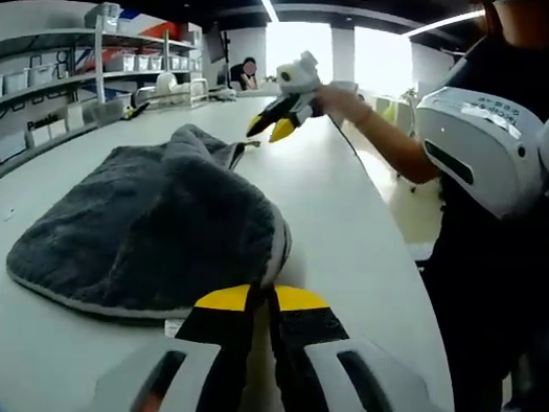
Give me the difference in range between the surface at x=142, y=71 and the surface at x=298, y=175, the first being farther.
Estimated 2.06 m.
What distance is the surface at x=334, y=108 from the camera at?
Approximately 0.43 m.
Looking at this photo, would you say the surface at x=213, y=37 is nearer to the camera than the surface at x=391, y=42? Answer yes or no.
yes
